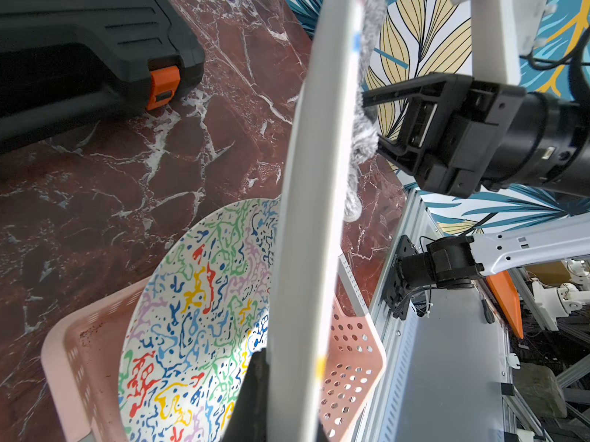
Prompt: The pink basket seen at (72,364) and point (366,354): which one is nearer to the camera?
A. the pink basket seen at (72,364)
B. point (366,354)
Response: A.

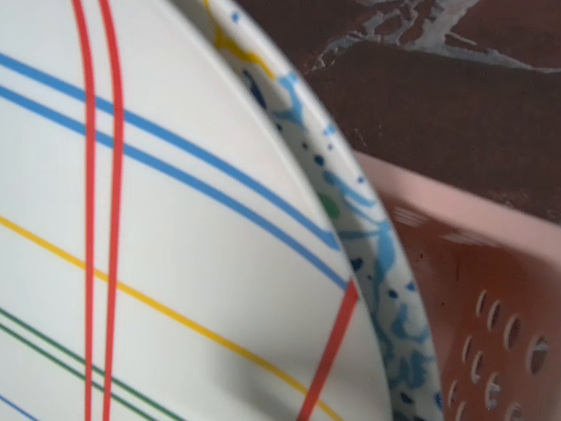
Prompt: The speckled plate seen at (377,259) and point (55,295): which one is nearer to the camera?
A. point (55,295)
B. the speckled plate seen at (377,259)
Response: B.

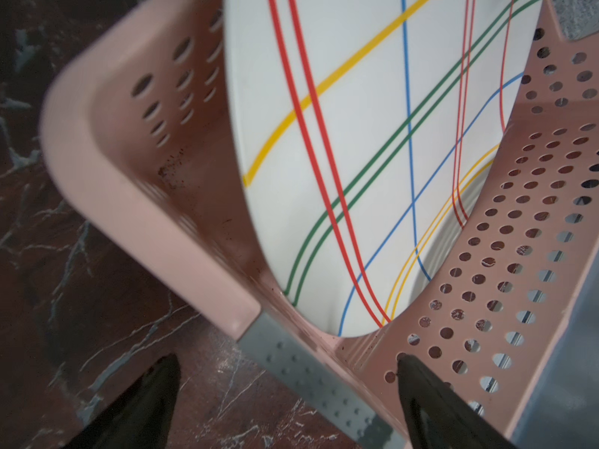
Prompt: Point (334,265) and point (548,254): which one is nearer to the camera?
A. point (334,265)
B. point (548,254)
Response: A.

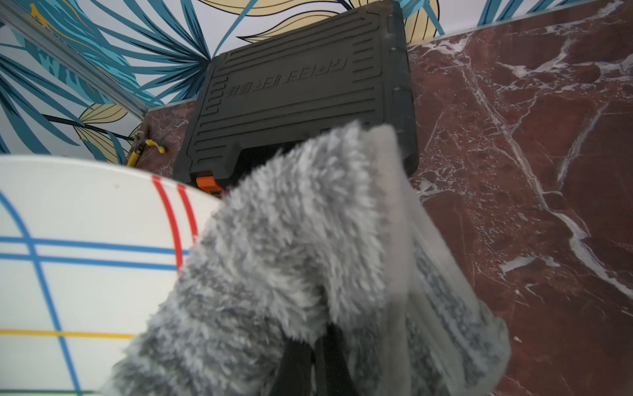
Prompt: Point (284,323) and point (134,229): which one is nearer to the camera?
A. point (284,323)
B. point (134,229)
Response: A.

